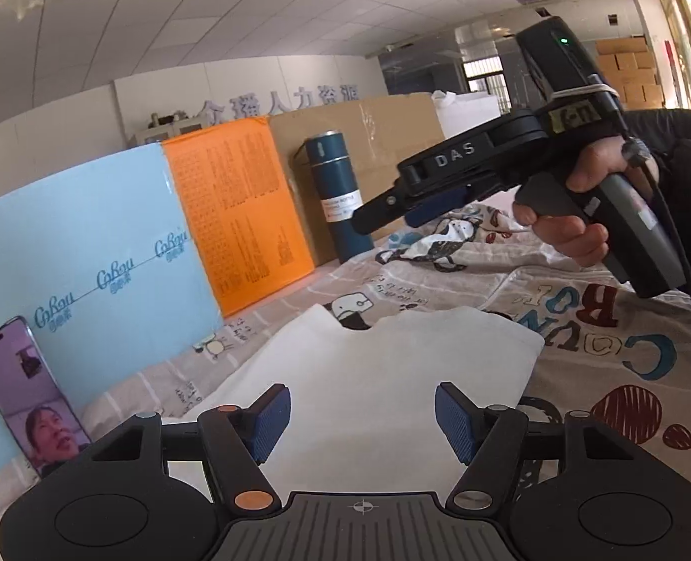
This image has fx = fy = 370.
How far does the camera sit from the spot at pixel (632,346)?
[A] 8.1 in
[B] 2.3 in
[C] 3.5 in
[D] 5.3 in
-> [A] 8.1 in
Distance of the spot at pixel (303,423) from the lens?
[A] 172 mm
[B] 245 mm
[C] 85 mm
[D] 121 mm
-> [B] 245 mm
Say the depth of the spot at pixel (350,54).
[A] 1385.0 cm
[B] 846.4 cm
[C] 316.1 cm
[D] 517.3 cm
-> [D] 517.3 cm
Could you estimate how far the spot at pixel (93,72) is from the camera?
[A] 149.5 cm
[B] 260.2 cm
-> [B] 260.2 cm
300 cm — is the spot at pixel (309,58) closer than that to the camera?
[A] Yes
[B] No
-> [B] No
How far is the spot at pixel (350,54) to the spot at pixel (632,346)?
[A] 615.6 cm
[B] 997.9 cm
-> [A] 615.6 cm
